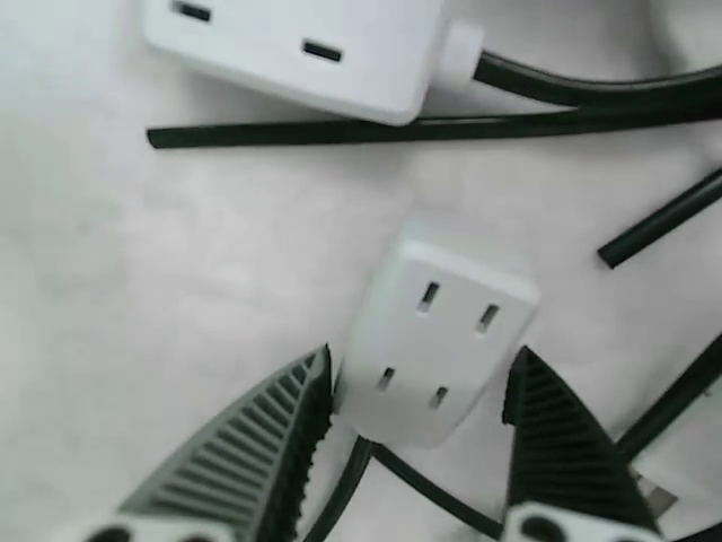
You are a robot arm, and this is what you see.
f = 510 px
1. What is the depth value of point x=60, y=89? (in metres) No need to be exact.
It's roughly 0.09 metres from the lens.
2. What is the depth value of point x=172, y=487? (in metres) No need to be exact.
It's roughly 0.08 metres from the lens.
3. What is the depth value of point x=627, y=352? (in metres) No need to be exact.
It's roughly 0.12 metres from the lens.
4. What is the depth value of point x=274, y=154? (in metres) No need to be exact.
It's roughly 0.10 metres from the lens.
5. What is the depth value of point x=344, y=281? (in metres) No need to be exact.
It's roughly 0.11 metres from the lens.
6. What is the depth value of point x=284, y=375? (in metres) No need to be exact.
It's roughly 0.11 metres from the lens.
